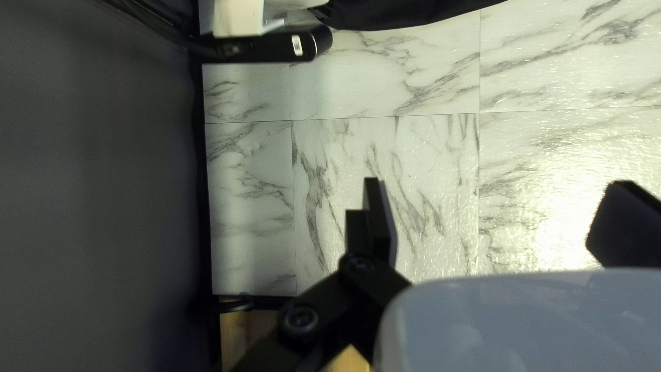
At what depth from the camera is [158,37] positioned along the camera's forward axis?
57.1cm

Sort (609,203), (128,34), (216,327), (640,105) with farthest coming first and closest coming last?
(216,327), (640,105), (128,34), (609,203)

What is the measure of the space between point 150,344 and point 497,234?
22.28 inches

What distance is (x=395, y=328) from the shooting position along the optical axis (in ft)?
0.229

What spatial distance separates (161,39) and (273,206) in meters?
0.317

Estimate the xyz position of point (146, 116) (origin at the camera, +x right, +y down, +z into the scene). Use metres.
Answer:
(-0.271, -0.114, 0.543)

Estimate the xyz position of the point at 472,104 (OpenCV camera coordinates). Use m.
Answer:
(0.223, -0.145, 0.592)

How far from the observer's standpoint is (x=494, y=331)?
6.6cm

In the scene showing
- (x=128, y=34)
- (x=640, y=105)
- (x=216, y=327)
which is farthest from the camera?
(x=216, y=327)

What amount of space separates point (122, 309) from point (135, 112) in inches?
10.69

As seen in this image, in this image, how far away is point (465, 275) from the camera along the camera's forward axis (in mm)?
616

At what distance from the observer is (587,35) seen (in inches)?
22.02

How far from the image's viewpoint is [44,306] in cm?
39.0

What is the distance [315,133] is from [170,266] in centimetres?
32.2

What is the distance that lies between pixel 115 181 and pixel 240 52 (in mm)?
245

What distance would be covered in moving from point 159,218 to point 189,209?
79mm

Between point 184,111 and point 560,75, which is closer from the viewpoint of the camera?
point 560,75

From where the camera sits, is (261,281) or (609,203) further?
(261,281)

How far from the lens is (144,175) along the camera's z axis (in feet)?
1.771

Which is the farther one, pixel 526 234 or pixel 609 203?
pixel 526 234

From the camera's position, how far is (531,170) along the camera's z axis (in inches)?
23.13

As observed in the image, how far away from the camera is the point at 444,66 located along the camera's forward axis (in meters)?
0.593

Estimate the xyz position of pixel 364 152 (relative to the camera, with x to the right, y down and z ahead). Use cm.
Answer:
(5.4, -7.1, 62.3)
